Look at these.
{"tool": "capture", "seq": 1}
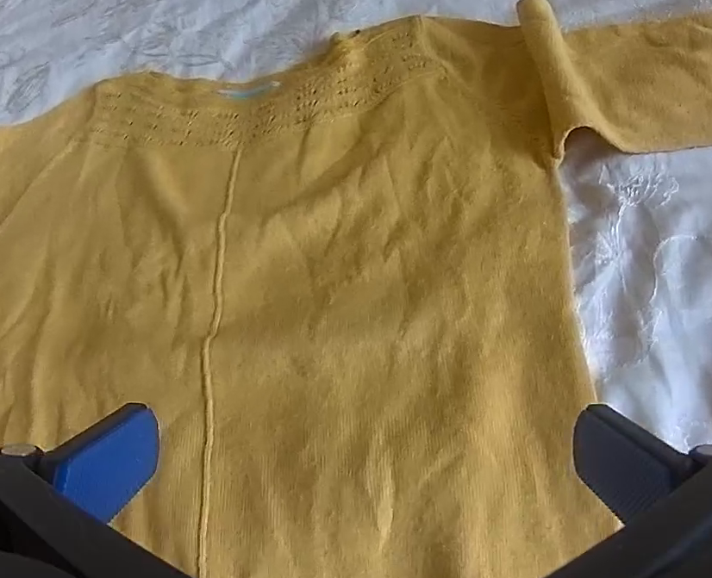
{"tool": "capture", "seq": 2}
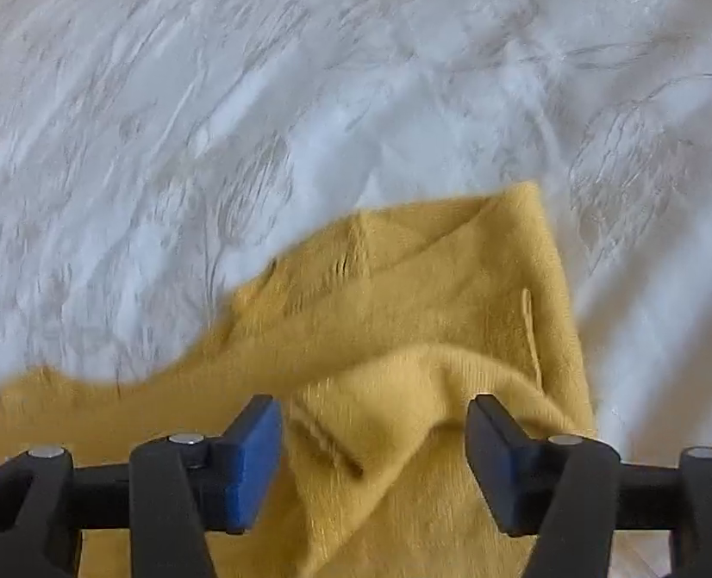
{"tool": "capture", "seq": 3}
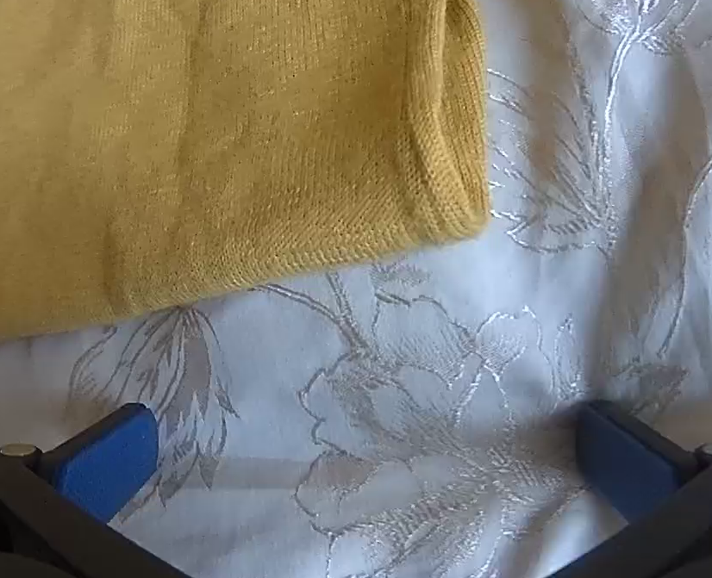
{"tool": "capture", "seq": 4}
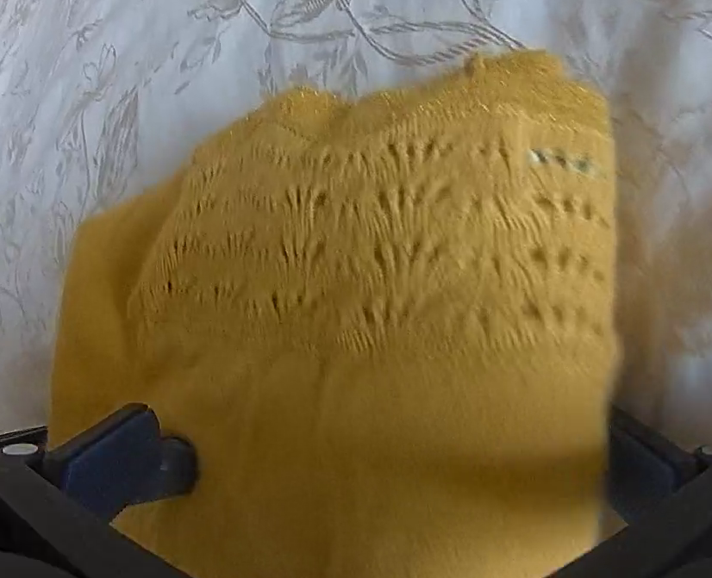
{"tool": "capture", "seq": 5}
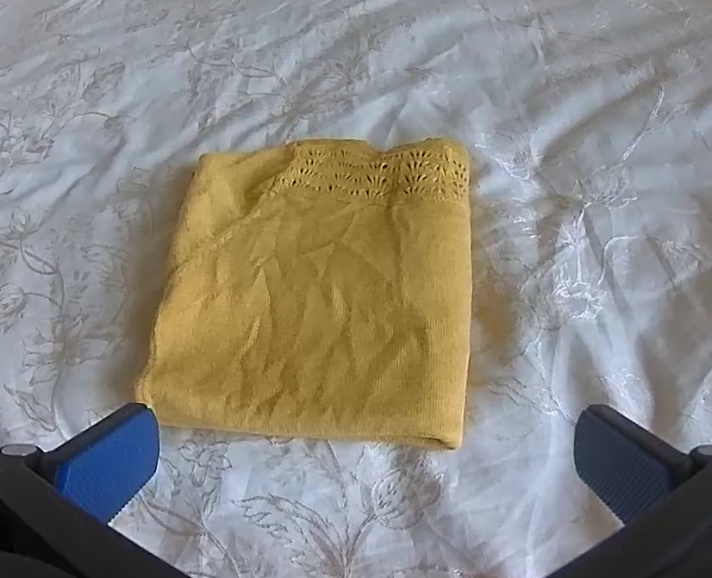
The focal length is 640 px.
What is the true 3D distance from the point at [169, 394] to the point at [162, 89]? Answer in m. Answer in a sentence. The point at [169, 394] and the point at [162, 89] sit about 0.375 metres from each other.
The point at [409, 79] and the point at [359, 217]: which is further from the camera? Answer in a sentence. For the point at [409, 79] versus the point at [359, 217], the deeper object is the point at [409, 79].
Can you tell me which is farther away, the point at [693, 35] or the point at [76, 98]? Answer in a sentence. Given the point at [693, 35] and the point at [76, 98], the farther one from the lens is the point at [76, 98].
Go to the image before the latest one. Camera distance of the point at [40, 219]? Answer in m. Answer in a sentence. The photo places the point at [40, 219] at a depth of 0.356 metres.
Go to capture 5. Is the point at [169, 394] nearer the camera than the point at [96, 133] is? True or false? true
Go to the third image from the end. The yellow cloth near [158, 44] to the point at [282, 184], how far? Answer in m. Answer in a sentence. Measured in 3D, the distance from the yellow cloth near [158, 44] to the point at [282, 184] is 0.065 metres.
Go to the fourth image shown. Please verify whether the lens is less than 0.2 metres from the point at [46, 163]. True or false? false
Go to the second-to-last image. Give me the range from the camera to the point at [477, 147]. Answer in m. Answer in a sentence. The distance from the camera to the point at [477, 147] is 0.117 metres.
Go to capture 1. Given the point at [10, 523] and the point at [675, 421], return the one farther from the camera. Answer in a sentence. From the camera's viewpoint, the farther of the point at [10, 523] and the point at [675, 421] is the point at [675, 421].
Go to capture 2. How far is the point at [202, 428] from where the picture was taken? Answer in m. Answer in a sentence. The range from the camera to the point at [202, 428] is 0.271 metres.
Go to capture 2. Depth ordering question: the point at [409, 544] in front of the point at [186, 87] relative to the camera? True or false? true
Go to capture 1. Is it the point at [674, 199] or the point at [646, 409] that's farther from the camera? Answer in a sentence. Of the pair the point at [674, 199] and the point at [646, 409], the one farther out is the point at [674, 199].
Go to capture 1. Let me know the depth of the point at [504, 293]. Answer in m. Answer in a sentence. Judging by eye, the point at [504, 293] is 0.309 metres from the camera.
